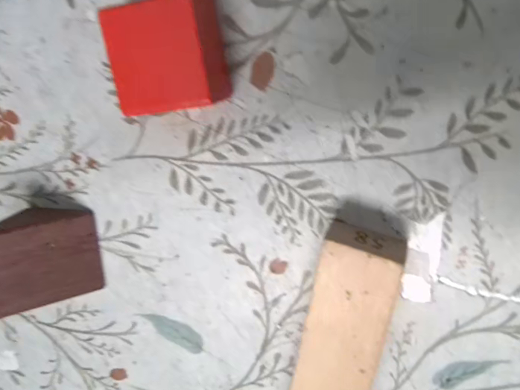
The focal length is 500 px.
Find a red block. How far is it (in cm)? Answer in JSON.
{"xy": [163, 33], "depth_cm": 13.9}
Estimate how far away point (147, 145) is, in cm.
16.8
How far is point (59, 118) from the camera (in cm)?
17.4
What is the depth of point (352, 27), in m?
0.141
